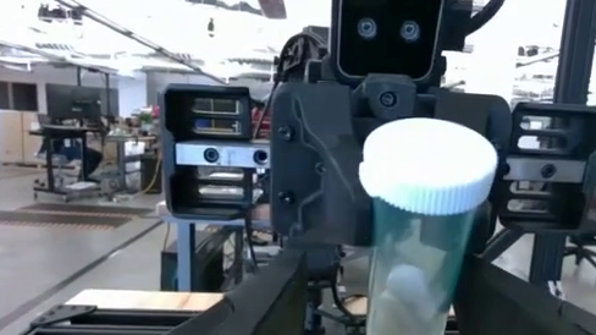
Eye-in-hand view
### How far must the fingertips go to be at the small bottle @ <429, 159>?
3.6 centimetres.

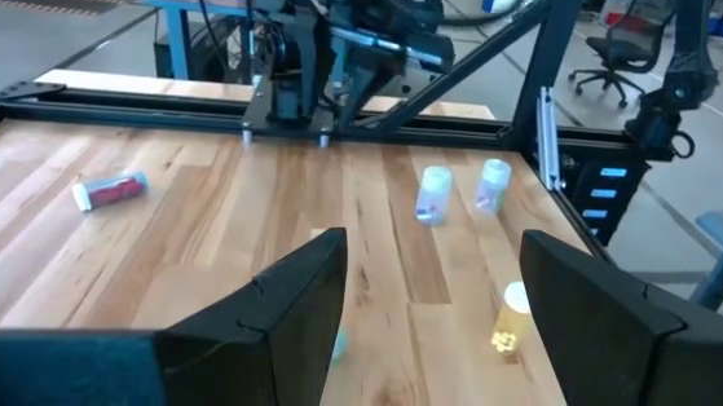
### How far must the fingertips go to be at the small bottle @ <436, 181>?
35.2 centimetres.

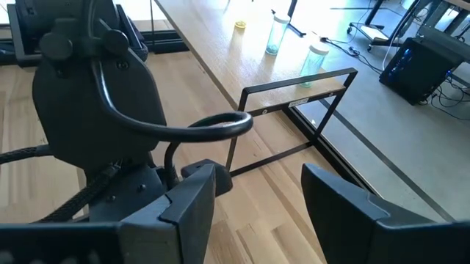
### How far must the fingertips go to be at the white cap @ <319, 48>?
26.8 centimetres.

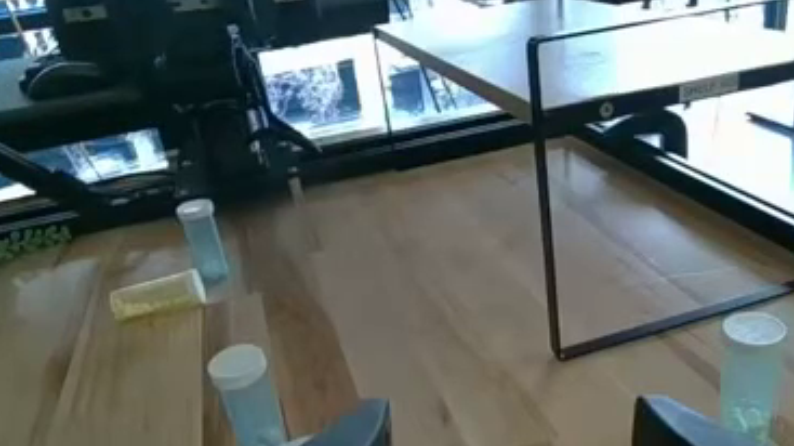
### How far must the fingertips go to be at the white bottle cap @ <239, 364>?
25.1 centimetres.

